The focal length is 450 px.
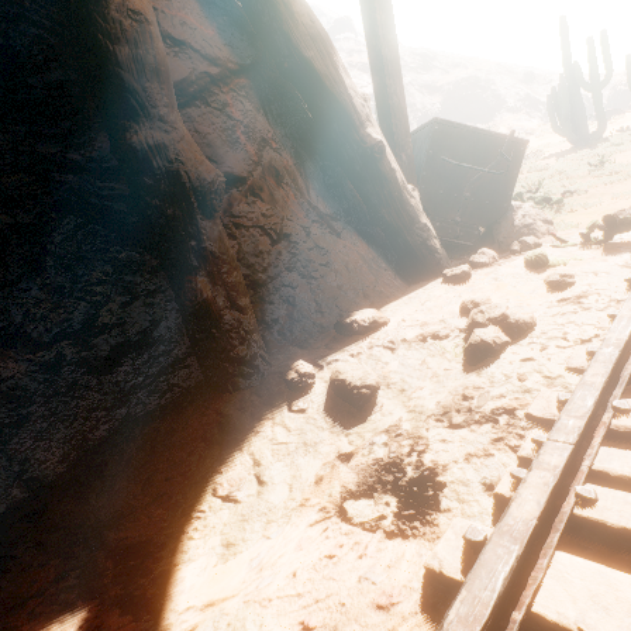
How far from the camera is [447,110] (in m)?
48.4

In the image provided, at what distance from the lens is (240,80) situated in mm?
2905

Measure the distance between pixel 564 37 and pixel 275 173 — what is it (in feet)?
75.1

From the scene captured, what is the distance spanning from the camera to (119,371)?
259cm

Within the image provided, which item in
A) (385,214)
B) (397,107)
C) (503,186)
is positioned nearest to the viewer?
(385,214)

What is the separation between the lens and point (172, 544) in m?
1.83

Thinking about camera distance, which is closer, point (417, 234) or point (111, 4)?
point (111, 4)

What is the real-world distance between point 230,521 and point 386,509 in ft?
2.21

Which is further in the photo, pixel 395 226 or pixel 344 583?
pixel 395 226

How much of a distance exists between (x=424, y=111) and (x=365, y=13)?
50581 millimetres

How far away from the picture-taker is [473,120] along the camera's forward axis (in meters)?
46.7

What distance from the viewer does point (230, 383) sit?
2.59m

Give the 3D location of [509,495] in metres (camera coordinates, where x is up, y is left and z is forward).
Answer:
(-0.57, -0.62, 1.39)

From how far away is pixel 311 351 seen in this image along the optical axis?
9.20 feet

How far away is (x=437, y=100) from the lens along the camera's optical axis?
49237 millimetres

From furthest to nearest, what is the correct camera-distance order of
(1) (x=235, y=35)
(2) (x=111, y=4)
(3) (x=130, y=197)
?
(1) (x=235, y=35), (3) (x=130, y=197), (2) (x=111, y=4)

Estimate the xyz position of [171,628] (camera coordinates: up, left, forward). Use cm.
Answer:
(-95, 43, 143)

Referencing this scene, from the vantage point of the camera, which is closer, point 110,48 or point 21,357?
point 110,48

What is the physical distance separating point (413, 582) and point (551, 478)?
50 cm

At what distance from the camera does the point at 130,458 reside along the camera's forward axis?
7.75 feet

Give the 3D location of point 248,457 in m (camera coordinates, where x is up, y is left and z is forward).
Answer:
(-0.67, 0.31, 2.19)

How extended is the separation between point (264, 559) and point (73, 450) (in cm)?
139

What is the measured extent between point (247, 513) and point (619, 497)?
135 centimetres
